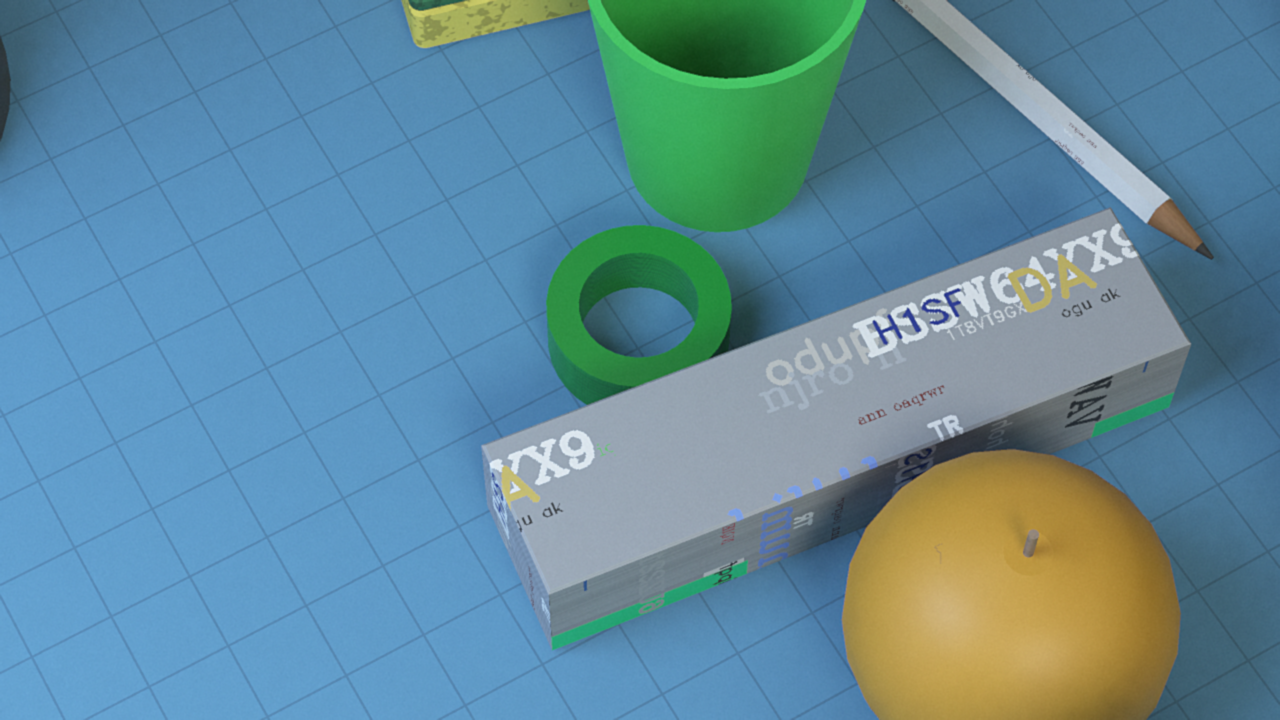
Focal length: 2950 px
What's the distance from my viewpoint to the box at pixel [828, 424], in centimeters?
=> 74.7
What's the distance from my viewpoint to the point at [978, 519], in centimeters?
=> 69.4
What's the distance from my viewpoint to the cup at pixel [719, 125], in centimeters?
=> 75.3
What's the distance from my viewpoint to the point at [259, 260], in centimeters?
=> 81.2
